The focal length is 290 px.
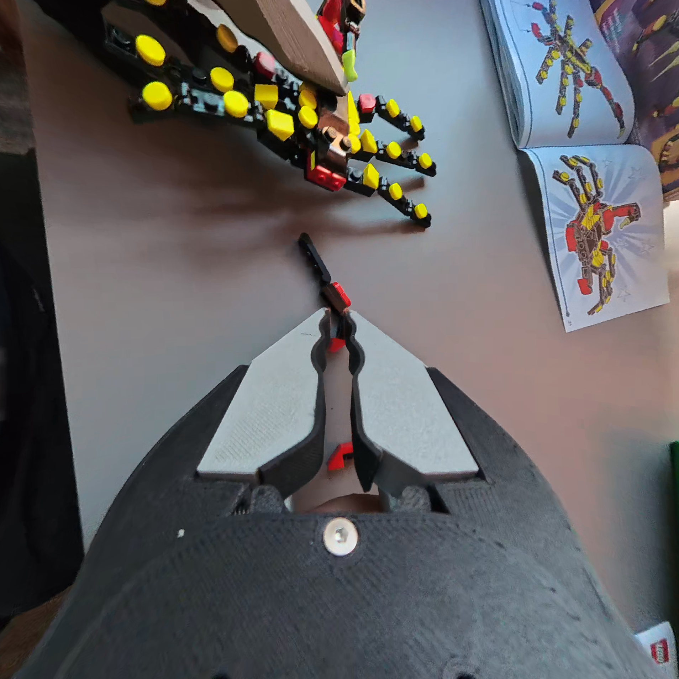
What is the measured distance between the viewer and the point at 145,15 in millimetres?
106

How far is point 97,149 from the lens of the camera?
0.14m

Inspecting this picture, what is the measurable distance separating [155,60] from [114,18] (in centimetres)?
5.3

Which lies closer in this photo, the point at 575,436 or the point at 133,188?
the point at 133,188

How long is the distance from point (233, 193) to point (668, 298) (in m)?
0.32

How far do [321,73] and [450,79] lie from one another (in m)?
0.13

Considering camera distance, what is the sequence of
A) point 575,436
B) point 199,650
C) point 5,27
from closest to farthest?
1. point 199,650
2. point 575,436
3. point 5,27

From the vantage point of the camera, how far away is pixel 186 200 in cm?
14.9

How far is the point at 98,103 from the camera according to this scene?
0.14 m

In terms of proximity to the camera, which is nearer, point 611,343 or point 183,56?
point 183,56

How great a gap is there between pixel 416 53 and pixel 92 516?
31.9 cm

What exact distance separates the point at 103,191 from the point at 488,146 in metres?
0.23

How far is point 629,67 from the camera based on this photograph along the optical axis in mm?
211

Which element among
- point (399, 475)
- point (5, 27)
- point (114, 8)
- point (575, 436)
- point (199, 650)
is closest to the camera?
point (199, 650)

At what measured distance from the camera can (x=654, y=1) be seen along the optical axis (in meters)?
0.19

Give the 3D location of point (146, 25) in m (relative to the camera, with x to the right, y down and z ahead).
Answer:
(-0.080, -0.131, 0.119)

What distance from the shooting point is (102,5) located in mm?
118

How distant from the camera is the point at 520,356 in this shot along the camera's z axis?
0.620 ft

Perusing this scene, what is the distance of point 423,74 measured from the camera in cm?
19.0

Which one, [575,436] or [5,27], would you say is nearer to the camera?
[575,436]

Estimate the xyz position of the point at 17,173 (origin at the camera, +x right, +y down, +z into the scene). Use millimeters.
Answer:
(-283, -146, 252)

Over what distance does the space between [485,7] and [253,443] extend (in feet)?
1.03

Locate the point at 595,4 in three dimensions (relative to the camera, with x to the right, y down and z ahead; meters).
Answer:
(0.199, -0.260, 0.223)
